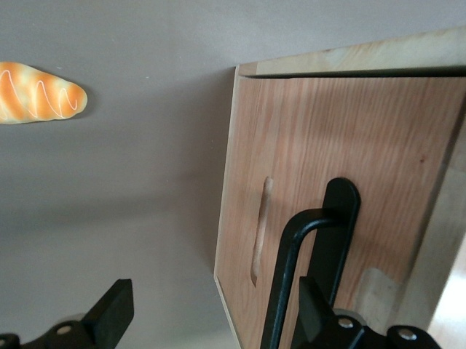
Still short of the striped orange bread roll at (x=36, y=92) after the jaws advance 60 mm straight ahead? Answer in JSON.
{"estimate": true}
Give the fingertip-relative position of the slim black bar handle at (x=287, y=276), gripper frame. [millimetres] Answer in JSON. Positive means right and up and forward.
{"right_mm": 43, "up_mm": -7, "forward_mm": 3}
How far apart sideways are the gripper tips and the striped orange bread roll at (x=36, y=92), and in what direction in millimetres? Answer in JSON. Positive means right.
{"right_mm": -196}
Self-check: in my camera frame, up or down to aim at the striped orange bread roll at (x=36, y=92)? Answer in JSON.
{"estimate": "up"}
